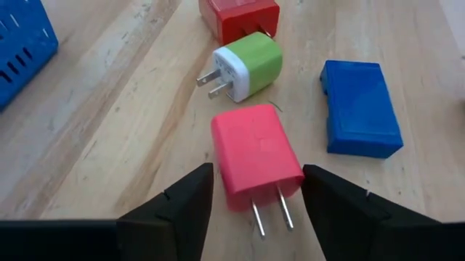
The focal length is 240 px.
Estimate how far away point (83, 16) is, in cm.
20.9
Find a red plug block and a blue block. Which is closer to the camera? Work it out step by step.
Red plug block: pixel (262, 175), depth ≈ 9.4 cm
Blue block: pixel (362, 125), depth ≈ 12.4 cm
Comparison: 9.4 < 12.4
Closer to the camera: red plug block
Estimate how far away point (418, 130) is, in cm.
14.2
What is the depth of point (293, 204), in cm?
11.9
